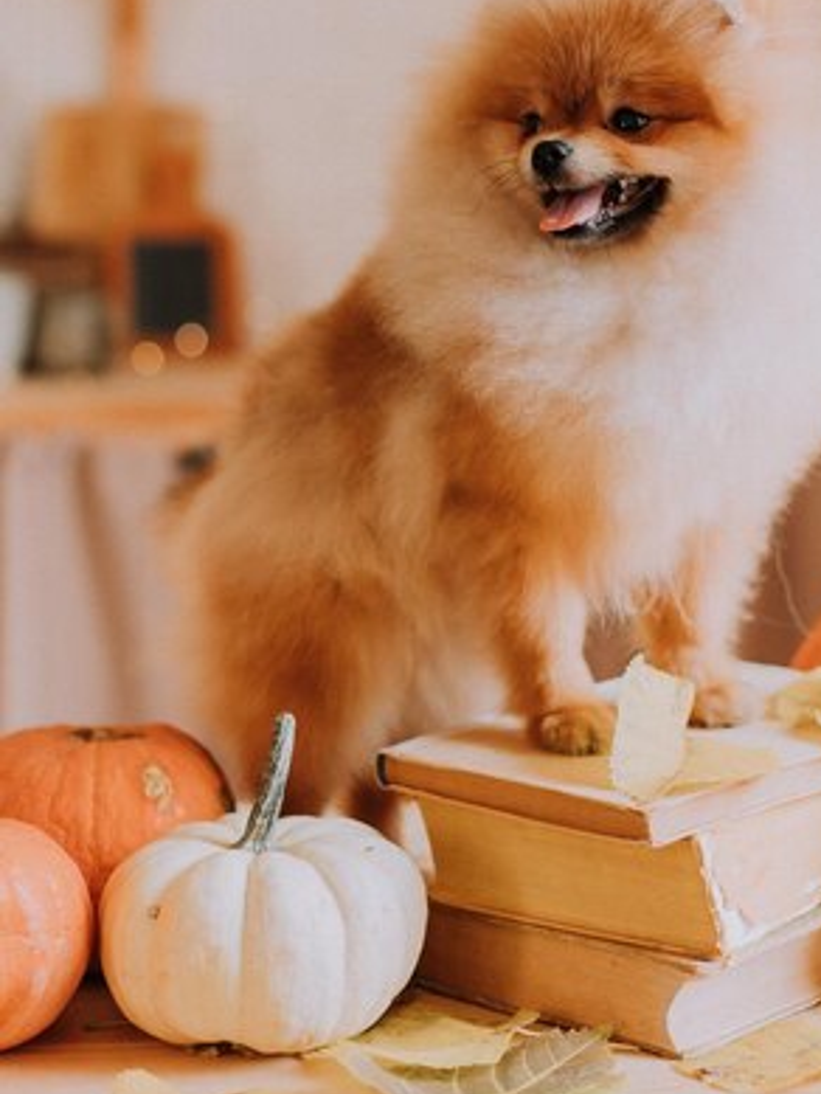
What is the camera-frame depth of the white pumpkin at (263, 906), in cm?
90.9
